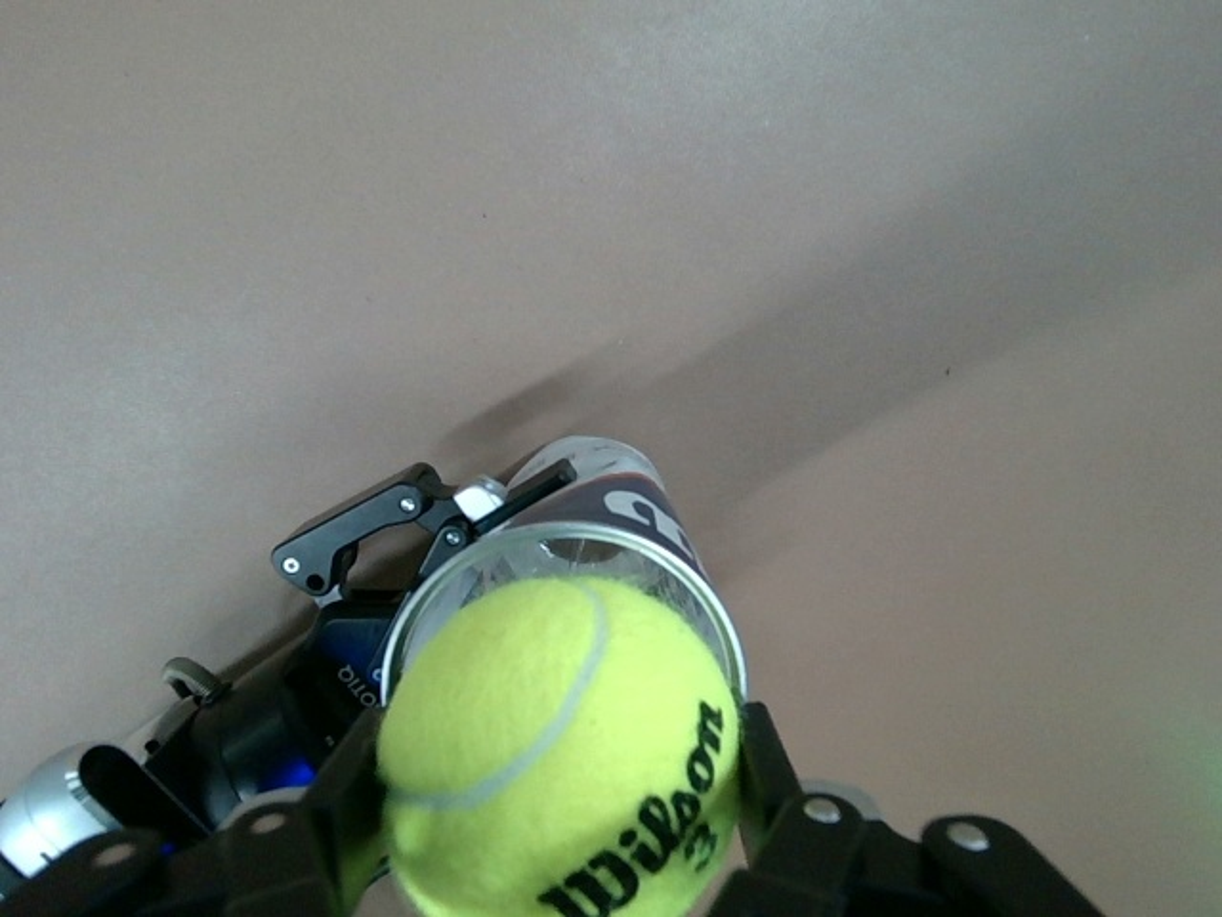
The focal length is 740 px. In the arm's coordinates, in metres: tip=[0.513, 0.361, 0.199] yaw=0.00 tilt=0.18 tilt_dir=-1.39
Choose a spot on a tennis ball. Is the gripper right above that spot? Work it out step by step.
Tennis ball: pixel (558, 740)
Going straight down, the gripper lands at: (574, 466)
Offset right in the picture ≈ 0.001 m
Offset up in the picture ≈ 0.029 m, ignoring height (the point only appears below the landing spot because of the viewpoint)
Picture right, in the arm's axes = (cos(yaw), sin(yaw)) = (cos(0.00), sin(0.00)) = (1.000, 0.000)
Picture up, in the arm's axes = (-sin(yaw), cos(yaw)) = (0.000, 1.000)
Move = offset right · picture right + offset up · picture up = 0.001 · (1.000, 0.000) + 0.029 · (0.000, 1.000) = (0.001, 0.029) m
Target = tip + move = (0.513, 0.361) + (0.001, 0.029) = (0.514, 0.390) m
Distance to move = √(0.001² + 0.029²) = 0.029 m
Lined up (within 0.02 m)? 0.029 ≥ 0.02, so no
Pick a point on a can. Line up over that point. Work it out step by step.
Can: pixel (613, 526)
Going straight down, the gripper lands at: (574, 466)
Offset right in the picture ≈ 0.012 m
Offset up in the picture ≈ 0.041 m, ignoring height (the point only appears below the landing spot because of the viewpoint)
Picture right, in the arm's axes = (cos(yaw), sin(yaw)) = (cos(0.00), sin(0.00)) = (1.000, 0.000)
Picture up, in the arm's axes = (-sin(yaw), cos(yaw)) = (0.000, 1.000)
Move = offset right · picture right + offset up · picture up = 0.012 · (1.000, 0.000) + 0.041 · (0.000, 1.000) = (0.012, 0.041) m
Target = tip + move = (0.513, 0.361) + (0.012, 0.041) = (0.525, 0.402) m
Distance to move = √(0.012² + 0.041²) = 0.043 m
Already lined up (within 0.02 m)? 0.043 ≥ 0.02, so no
